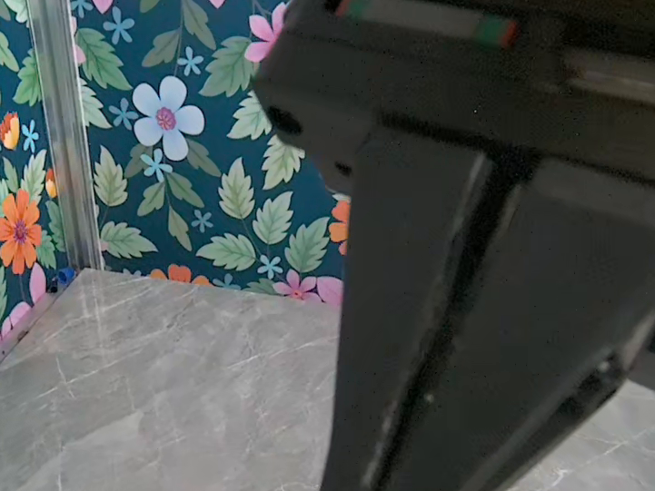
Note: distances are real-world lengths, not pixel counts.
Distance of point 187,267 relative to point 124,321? 16.3 cm
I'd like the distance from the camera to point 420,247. 9.4 cm
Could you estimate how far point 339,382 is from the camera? 9.5 cm
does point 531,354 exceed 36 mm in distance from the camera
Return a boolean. true
